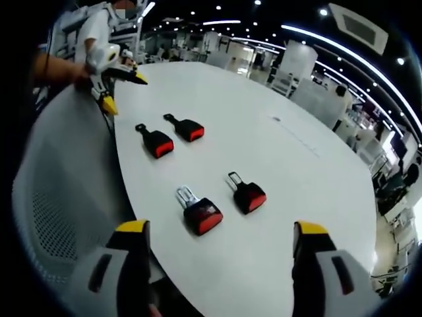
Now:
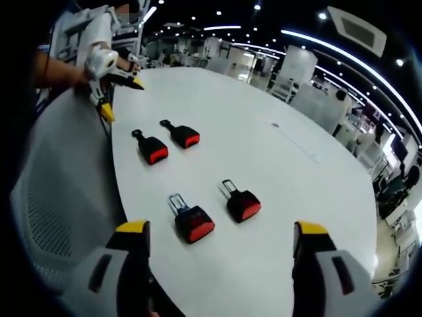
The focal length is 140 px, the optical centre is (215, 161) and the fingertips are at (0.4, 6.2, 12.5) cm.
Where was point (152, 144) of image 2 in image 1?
[157, 138]
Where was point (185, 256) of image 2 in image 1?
[194, 248]
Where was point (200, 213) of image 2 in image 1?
[209, 205]
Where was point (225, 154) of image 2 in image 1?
[229, 147]
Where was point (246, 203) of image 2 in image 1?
[252, 194]
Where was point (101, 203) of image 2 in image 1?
[105, 201]
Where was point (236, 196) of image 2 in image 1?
[242, 188]
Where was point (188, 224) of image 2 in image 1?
[197, 216]
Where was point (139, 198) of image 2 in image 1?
[146, 192]
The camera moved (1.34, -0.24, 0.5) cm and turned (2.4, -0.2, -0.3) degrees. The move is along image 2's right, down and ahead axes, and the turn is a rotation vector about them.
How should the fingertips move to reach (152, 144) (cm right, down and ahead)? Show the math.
In image 1: (157, 138)
Lens distortion: small
Without the rotation = (157, 138) rotated by (-2.4, 0.2, 0.3) degrees = (158, 144)
Disparity in x = 158 - 152 = 6 px, too small to triangulate
Depth: about 28.3 cm
Right of the camera: about -13.8 cm
Down from the camera: about -3.7 cm
Offset = (right, down, depth) - fingertips = (-13.8, -3.7, 28.3) - (0.4, 6.2, 12.5) = (-14.2, -9.9, 15.8) cm
Between the fingers? no
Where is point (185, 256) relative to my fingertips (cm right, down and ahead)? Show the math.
In image 1: (194, 248)
Lens distortion: too large to triangulate
Depth: about 17.0 cm
Right of the camera: about -4.5 cm
Down from the camera: about 14.1 cm
Offset = (right, down, depth) - fingertips = (-4.5, 14.1, 17.0) - (0.4, 6.2, 12.5) = (-4.9, 7.9, 4.5) cm
Between the fingers? no
